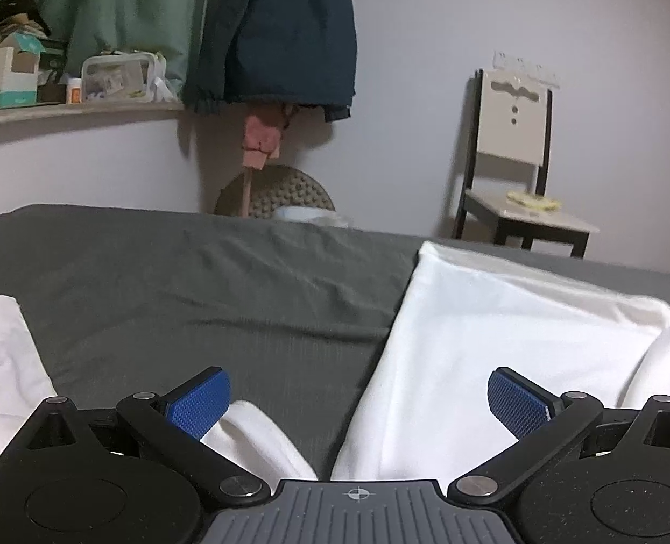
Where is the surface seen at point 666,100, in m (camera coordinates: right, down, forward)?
(1.639, -0.871, 1.352)

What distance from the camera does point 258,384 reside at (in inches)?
8.81

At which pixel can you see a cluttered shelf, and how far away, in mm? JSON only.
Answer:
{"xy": [36, 114], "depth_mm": 467}

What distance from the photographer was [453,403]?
210mm

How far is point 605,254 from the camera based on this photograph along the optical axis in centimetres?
164.3

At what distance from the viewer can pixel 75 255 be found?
341mm

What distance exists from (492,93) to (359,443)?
5.161ft

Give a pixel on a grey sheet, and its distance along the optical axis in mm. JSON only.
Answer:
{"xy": [197, 277], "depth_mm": 331}

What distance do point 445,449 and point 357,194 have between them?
1481 mm

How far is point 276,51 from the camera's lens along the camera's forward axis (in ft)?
3.386

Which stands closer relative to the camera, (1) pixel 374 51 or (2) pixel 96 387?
(2) pixel 96 387

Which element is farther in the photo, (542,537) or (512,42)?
(512,42)

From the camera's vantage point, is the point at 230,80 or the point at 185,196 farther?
the point at 185,196

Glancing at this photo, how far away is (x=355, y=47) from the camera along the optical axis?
1.151 m

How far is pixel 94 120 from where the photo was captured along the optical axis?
27.11 inches

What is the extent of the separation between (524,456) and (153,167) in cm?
114.9

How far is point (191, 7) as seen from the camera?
0.939 metres

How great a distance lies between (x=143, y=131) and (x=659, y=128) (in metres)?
2.180

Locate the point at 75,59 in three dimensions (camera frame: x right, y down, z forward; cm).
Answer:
(-80.2, -64.4, 90.6)
